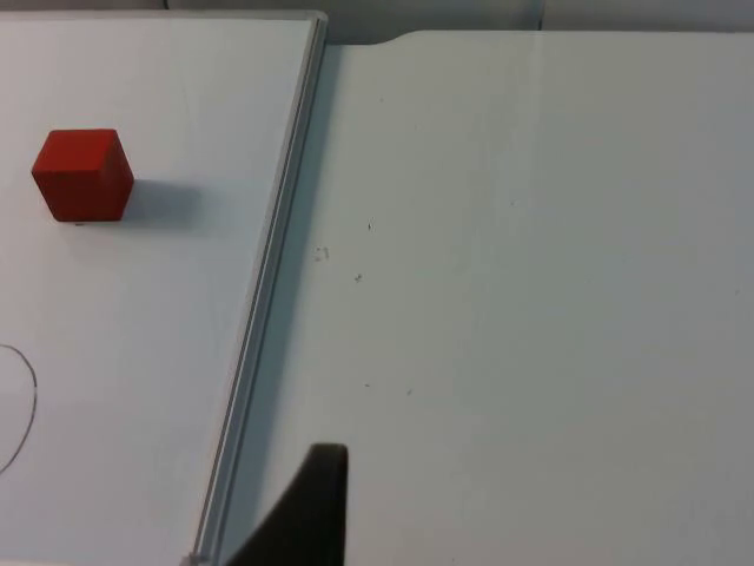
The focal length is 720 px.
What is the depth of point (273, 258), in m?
0.524
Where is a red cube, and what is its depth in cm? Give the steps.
Position in the image: (81, 176)
Opposite edges: (33, 176), (132, 174)
Apparent span = √((132 - 33)² + (176 - 174)²) = 99 px
Actual span ≈ 7.1 cm
Distance from the camera = focal length × actual span / apparent span = 720 × 7.1 / 99 = 51.6 cm
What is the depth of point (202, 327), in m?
0.482
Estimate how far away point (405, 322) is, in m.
0.486
